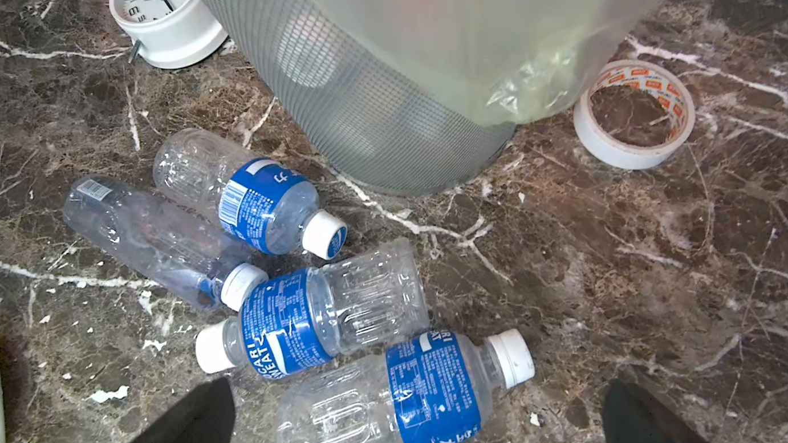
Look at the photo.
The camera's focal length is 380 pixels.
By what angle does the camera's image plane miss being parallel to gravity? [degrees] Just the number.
70

